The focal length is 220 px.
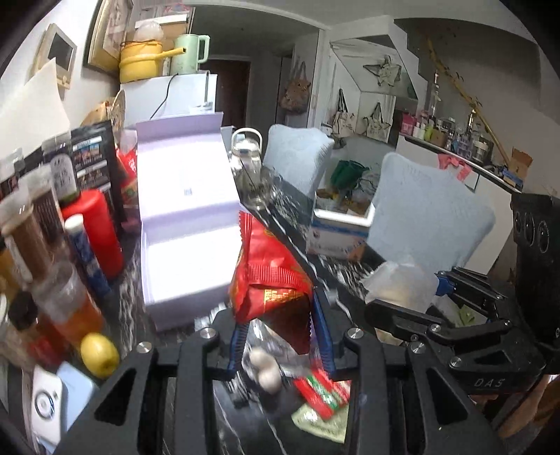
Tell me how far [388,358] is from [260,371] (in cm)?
15.6

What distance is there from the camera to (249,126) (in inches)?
141.89

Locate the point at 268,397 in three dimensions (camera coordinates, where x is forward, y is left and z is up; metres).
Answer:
(0.198, 0.011, -0.186)

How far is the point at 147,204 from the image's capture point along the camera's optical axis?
382mm

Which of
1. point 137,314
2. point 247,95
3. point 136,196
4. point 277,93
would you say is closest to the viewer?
point 137,314

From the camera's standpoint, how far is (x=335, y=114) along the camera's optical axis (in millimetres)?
1897

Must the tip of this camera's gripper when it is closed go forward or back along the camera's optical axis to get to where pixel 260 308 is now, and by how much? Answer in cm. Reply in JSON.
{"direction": "back", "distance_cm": 4.6}

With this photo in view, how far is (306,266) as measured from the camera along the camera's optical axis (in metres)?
0.40

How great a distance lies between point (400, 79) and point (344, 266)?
2922 millimetres

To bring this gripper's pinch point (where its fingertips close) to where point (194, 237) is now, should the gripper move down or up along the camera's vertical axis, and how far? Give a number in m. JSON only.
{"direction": "up", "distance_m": 0.033}

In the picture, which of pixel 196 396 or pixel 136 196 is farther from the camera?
pixel 136 196

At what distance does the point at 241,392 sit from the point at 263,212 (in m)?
0.45

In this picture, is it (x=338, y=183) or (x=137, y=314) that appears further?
(x=338, y=183)

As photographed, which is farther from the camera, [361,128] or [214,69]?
[214,69]

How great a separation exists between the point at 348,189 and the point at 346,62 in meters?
1.45

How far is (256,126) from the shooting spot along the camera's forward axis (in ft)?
11.29

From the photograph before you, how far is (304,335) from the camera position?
4.50 inches

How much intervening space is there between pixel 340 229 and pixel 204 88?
0.99 meters

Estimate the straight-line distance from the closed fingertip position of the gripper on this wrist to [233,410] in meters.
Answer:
0.17

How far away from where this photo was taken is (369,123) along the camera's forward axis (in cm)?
214.7

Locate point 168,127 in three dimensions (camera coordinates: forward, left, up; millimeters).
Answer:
(427, 270, 268)

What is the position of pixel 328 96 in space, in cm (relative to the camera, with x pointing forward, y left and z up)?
(178.0, -49.4, 140.2)

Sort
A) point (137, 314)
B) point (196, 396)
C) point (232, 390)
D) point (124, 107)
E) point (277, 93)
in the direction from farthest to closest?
1. point (277, 93)
2. point (124, 107)
3. point (137, 314)
4. point (232, 390)
5. point (196, 396)

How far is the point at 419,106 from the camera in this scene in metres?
1.40

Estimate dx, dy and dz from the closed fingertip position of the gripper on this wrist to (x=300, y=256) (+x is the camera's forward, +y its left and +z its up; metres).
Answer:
(0.294, -0.043, -0.005)

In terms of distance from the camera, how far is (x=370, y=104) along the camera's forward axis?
203.4 cm

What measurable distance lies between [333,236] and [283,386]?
28.4 cm
